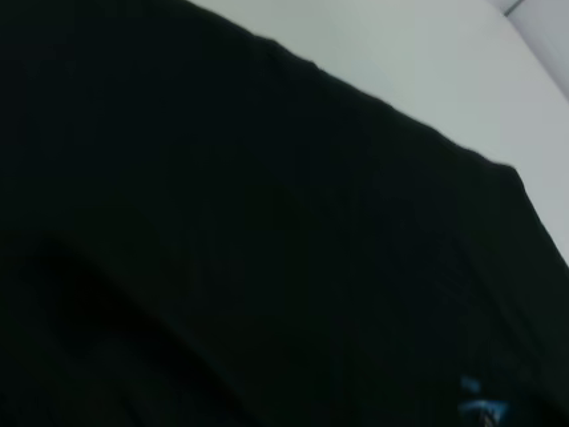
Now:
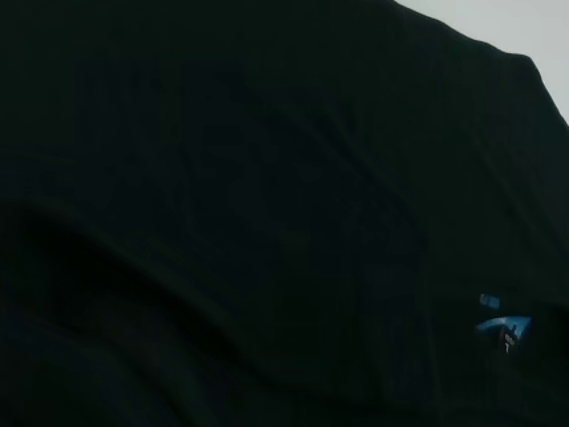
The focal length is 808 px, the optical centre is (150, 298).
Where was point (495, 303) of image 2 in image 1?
[475, 387]
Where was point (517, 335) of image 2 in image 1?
[496, 419]
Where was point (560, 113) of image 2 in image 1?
[535, 218]
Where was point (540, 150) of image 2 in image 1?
[516, 251]
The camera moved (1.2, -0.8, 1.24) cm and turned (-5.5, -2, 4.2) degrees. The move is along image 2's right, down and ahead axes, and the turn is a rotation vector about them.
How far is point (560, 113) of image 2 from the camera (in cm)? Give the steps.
Match in image 1: (535, 218)
Lens distortion: too large to triangulate
Depth ≈ 60.5 cm
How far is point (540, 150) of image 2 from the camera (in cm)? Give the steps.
Match in image 1: (516, 251)
Lens distortion: small
With the camera's turn undone = (516, 251) rotated by (5.5, 2, -4.2) degrees = (548, 142)
Disparity in x = 548 - 540 = 8 px, too small to triangulate
Depth ≈ 54.2 cm
